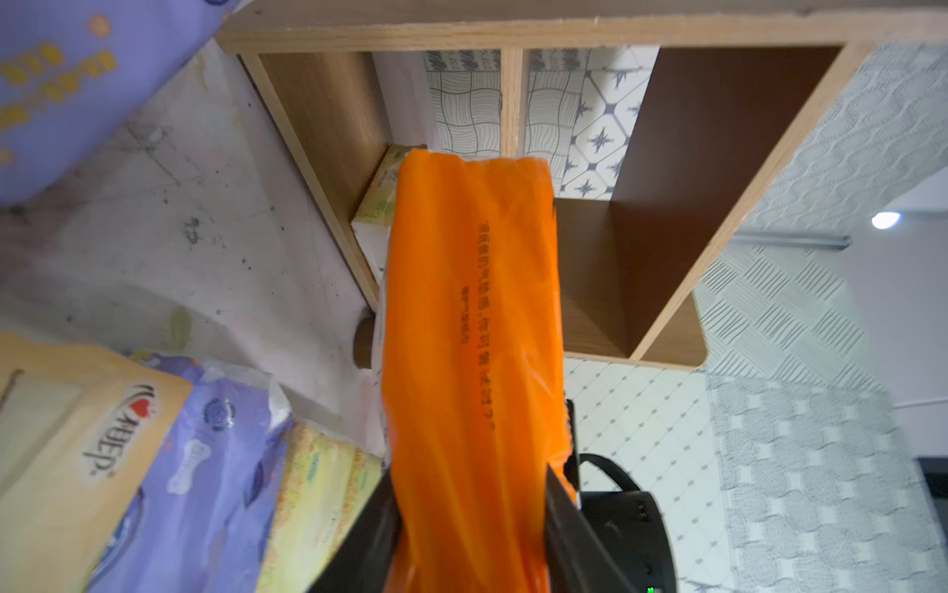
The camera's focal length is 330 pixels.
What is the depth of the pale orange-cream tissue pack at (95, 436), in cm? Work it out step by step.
True size ≈ 6.8 cm
Opposite edges: (95, 346), (95, 562)
Size in the image = 562 − 346 = 216 px
Depth = focal length × true size / size in the image = 330 × 6.8 / 216 = 10.4 cm
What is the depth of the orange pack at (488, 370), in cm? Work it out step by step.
True size ≈ 4.7 cm
Opposite edges: (382, 373), (562, 369)
Size in the image = √((562 − 382)² + (373 − 369)²) = 180 px
Depth = focal length × true size / size in the image = 330 × 4.7 / 180 = 8.6 cm
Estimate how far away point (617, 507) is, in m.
0.219
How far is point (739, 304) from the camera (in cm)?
77.9
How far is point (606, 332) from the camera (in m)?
0.407
